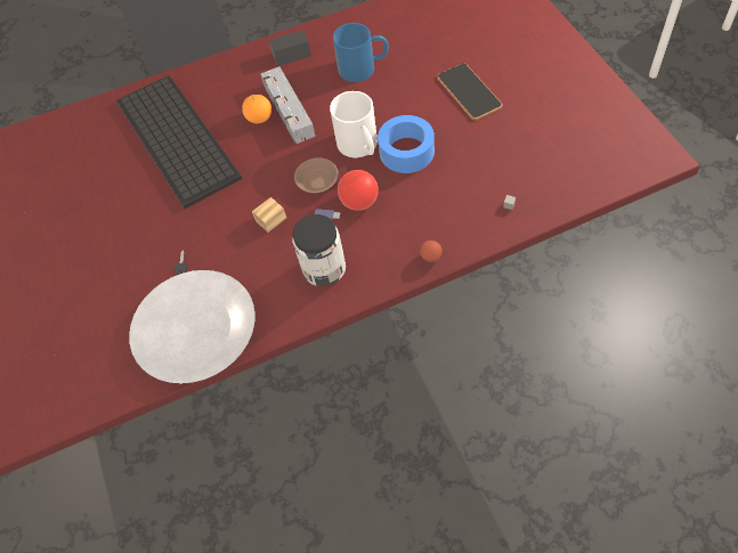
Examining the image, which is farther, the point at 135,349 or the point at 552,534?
the point at 552,534

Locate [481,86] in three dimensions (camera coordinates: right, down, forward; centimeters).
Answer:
(24.4, -41.2, 153.4)

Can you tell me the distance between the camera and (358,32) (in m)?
1.559

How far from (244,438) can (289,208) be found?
78.7cm

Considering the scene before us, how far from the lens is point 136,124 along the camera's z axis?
1.556 meters

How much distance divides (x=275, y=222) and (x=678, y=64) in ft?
5.926

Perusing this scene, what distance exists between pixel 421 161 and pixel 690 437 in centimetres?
105.0

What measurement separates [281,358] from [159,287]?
2.503 ft

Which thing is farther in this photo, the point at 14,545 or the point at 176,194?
the point at 14,545

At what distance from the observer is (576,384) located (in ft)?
6.327

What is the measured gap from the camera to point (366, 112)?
1.461 m

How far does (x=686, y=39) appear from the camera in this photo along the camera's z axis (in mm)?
2550

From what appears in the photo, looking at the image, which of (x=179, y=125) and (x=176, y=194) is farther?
(x=179, y=125)

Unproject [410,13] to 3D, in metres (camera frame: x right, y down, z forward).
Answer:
(0.097, -0.626, 1.686)

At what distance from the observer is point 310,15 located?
279.0 centimetres

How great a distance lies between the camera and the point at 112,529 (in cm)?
185.4

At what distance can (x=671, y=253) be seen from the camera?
6.908 feet
